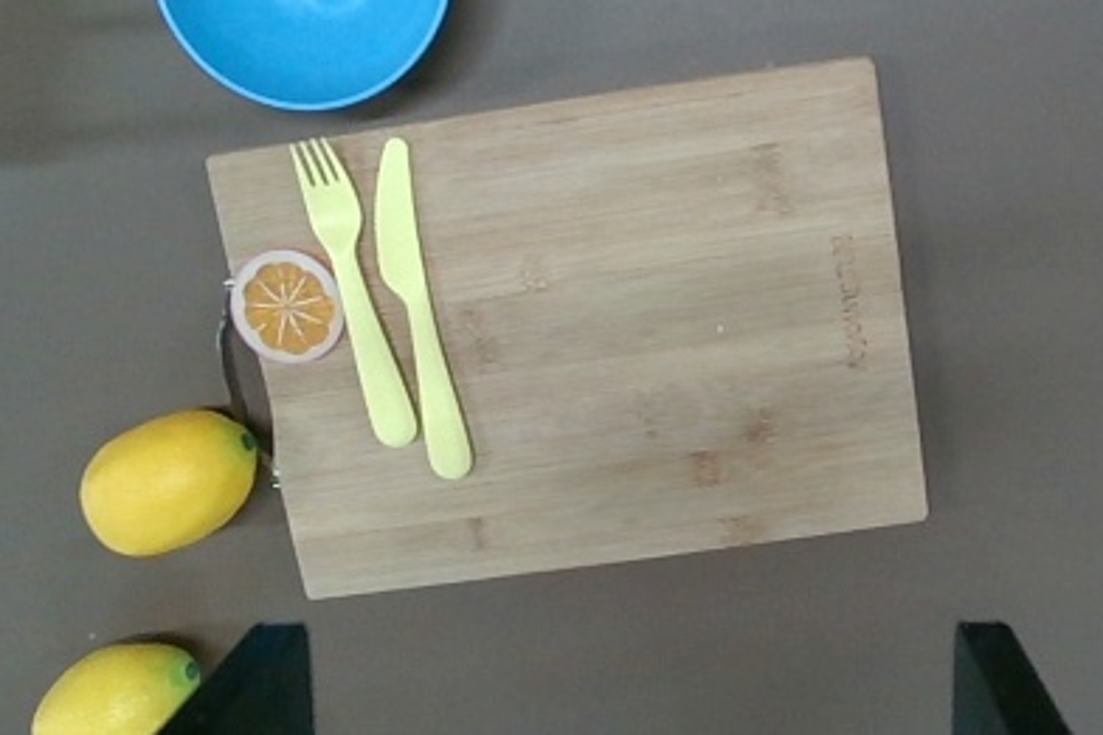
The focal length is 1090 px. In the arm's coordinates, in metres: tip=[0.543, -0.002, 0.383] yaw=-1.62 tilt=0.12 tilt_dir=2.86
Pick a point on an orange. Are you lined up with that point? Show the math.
Orange: at (285, 294)
Spot straight below the gripper: (704, 203)
Error right in the image ≈ -0.209 m
Error up in the image ≈ -0.042 m
Image right, in the arm's axes = (cos(yaw), sin(yaw)) = (cos(-1.62), sin(-1.62)) = (-0.049, -0.999)
Image up, in the arm's axes = (-sin(yaw), cos(yaw)) = (0.999, -0.049)
Move = error right * image right + error up * image up = -0.209 * (-0.049, -0.999) + (-0.042) * (0.999, -0.049) = (-0.032, 0.211) m
Target = tip + move = (0.543, -0.002) + (-0.032, 0.211) = (0.511, 0.209) m
Distance to move = sqrt((-0.032)^2 + 0.211^2) = 0.213 m
Lined up (within 0.02 m)? 0.213 >= 0.02, so no
